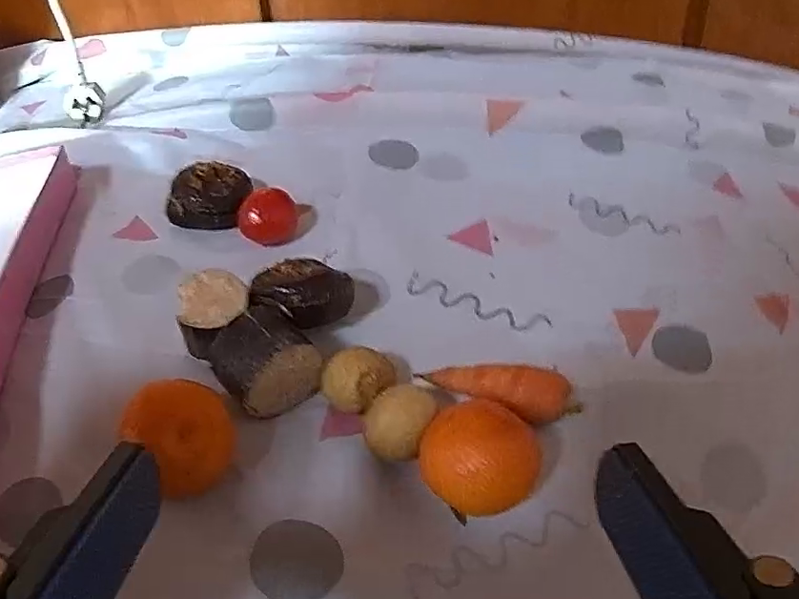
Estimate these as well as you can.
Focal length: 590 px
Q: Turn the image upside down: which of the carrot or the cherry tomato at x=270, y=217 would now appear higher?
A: the carrot
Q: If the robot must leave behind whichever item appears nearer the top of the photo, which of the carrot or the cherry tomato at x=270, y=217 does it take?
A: the carrot
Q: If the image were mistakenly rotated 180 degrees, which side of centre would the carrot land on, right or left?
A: left
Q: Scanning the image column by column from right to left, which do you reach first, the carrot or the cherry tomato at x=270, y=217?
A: the carrot
